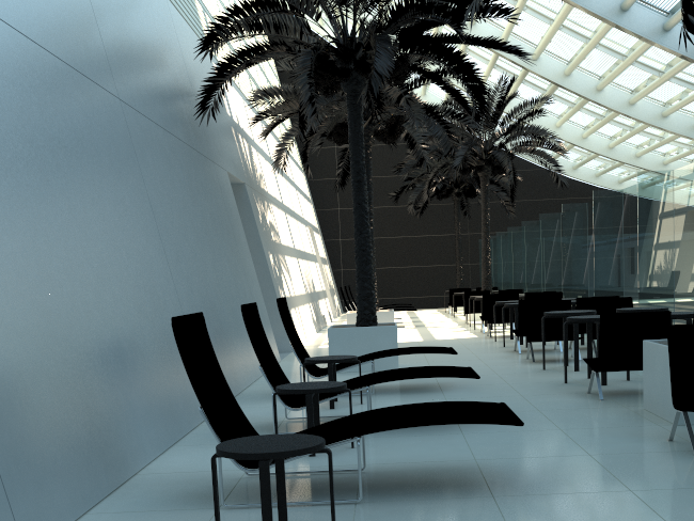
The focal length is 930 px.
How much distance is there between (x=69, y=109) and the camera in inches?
308

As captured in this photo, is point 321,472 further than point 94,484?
Yes

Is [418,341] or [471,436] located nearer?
[471,436]

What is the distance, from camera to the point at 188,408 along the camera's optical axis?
8664 millimetres

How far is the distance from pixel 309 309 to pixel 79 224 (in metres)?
16.7

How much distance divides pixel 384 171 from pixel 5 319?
111 feet

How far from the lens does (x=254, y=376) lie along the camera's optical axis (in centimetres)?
1278

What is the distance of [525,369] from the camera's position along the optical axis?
1252cm

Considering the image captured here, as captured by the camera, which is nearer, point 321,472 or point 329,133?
point 321,472

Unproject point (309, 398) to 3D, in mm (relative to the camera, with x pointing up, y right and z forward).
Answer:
(-1043, -288, 6972)

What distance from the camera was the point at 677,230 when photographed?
42.6ft

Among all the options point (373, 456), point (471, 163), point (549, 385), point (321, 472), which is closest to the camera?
point (321, 472)

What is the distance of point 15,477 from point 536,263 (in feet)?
68.5

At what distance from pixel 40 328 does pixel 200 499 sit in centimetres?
142

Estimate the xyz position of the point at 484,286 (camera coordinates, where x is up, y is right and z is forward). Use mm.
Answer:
(-769, 3970, 26965)

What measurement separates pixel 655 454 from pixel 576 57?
19.3 metres

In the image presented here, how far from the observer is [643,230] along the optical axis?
13.2 meters

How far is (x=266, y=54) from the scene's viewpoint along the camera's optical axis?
1446 cm

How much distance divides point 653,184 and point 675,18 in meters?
7.08

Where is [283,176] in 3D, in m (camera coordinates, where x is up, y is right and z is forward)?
(2.33, -1.80, 27.29)

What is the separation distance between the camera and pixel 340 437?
216 inches

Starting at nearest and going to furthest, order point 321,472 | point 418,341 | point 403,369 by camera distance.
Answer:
point 321,472
point 403,369
point 418,341

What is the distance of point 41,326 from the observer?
5747 millimetres
